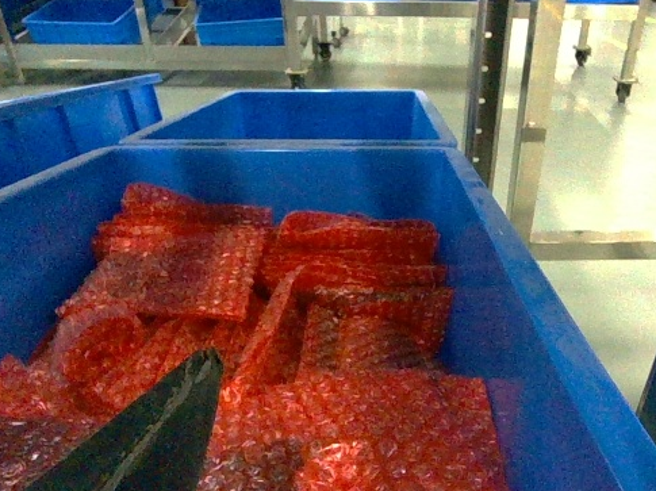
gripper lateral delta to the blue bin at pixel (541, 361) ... 1.9 inches to the right
